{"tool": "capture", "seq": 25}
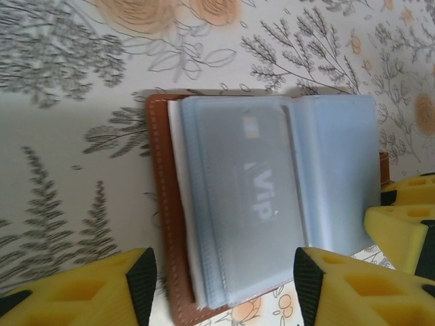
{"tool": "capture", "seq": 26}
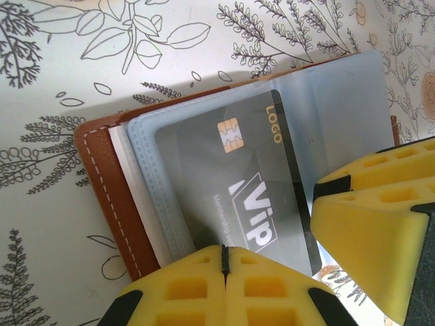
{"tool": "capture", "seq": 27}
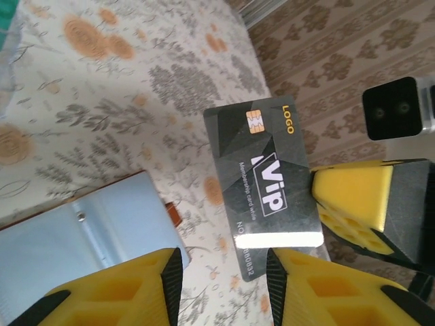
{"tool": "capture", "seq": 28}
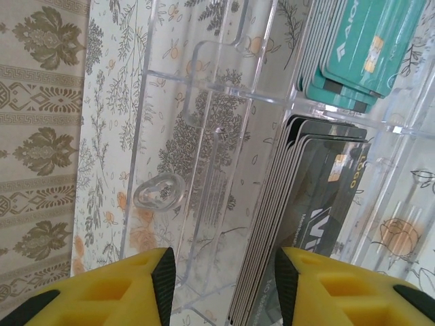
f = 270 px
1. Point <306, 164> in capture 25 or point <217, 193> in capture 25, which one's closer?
point <217, 193> in capture 25
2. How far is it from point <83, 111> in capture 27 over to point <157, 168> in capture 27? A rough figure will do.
9 centimeters
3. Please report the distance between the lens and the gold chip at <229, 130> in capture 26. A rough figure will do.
10 centimeters
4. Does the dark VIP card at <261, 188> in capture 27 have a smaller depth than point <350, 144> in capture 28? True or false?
false
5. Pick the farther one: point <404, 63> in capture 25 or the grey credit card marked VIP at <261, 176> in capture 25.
point <404, 63> in capture 25
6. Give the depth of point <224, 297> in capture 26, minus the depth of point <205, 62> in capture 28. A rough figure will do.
-14 centimeters
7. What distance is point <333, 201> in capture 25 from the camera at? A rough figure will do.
15 centimeters
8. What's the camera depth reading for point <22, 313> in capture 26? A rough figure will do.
7 centimeters
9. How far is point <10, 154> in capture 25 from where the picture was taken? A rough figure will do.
9 centimeters
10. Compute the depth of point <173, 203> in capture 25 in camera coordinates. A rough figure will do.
12 centimeters
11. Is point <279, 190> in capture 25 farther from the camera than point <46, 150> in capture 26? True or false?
true
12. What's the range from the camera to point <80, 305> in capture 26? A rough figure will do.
8 centimeters
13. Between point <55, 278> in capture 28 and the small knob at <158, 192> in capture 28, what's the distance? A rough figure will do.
32 centimeters
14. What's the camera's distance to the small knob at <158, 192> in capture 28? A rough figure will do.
25 centimeters
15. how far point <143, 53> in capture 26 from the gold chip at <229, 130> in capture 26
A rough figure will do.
4 centimeters
